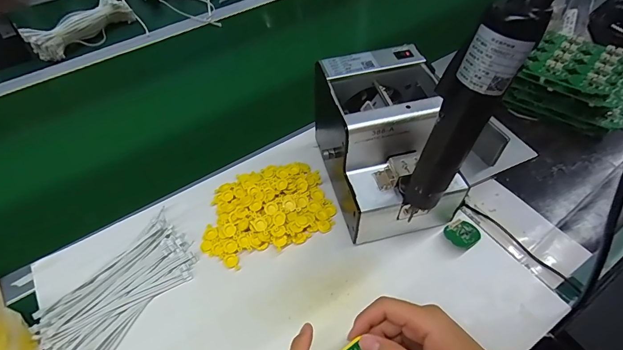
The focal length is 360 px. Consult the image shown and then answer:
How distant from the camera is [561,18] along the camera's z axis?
600mm

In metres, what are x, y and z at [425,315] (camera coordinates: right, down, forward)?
(0.098, 0.122, 0.317)

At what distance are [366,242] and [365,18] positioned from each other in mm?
826

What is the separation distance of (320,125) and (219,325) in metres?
0.289

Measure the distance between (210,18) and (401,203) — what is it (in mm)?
637

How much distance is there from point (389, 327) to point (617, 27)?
0.678 metres

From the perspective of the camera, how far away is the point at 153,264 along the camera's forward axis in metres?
0.407

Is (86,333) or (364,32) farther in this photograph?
(364,32)

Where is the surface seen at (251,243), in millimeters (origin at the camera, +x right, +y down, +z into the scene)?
(-73, 82, 430)

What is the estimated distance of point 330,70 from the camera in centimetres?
41.0

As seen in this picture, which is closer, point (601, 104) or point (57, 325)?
point (57, 325)

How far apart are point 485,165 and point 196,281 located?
0.405 m

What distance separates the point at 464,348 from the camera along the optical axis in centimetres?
31.4

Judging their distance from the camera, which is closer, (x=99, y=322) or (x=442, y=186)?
(x=442, y=186)

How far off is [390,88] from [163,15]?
0.676 meters

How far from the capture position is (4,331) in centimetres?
32.5

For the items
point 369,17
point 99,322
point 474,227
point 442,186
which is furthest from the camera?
point 369,17

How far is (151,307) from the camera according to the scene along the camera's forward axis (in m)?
0.390

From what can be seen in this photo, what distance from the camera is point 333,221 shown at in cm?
45.6

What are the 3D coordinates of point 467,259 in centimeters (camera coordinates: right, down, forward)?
(17.9, 9.7, 42.1)

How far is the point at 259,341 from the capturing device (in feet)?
1.233

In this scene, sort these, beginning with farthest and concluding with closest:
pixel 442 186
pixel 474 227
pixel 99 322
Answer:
pixel 474 227, pixel 99 322, pixel 442 186

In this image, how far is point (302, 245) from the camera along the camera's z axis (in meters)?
0.437
